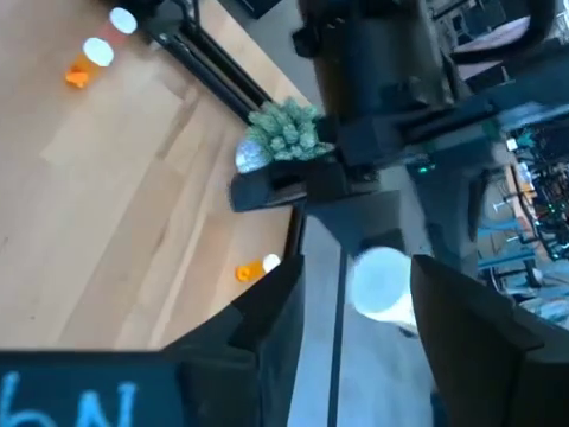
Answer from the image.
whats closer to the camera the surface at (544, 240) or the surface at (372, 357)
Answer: the surface at (372, 357)
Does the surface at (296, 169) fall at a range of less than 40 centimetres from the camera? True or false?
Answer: true
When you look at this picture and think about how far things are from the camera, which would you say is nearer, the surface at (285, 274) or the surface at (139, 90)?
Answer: the surface at (285, 274)
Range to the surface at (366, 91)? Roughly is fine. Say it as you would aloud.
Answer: seventeen centimetres
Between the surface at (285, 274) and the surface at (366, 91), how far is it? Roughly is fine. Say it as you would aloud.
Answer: eleven centimetres
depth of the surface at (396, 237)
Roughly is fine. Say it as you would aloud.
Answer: eighteen centimetres
